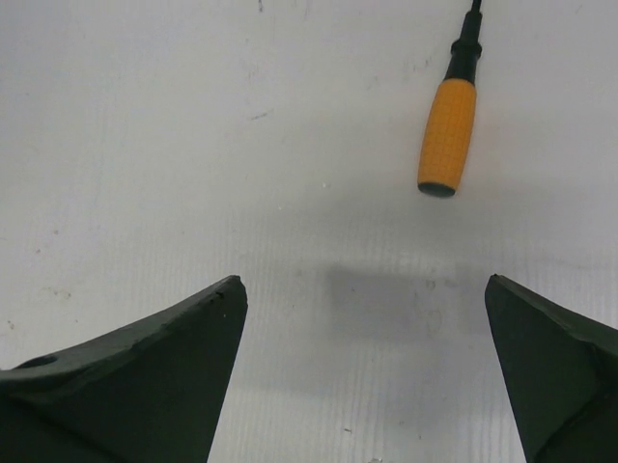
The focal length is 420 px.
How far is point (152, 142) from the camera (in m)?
0.245
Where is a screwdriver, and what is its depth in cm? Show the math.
Pixel: (447, 135)
Edges: (436, 93), (475, 102)
Span in the image = √((475 − 436)² + (102 − 93)²) = 40 px
True span ≈ 1.9 cm
Depth = focal length × true span ÷ span in the image = 420 × 1.9 ÷ 40 = 19.9 cm
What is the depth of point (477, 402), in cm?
20.2
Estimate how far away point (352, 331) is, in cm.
21.5
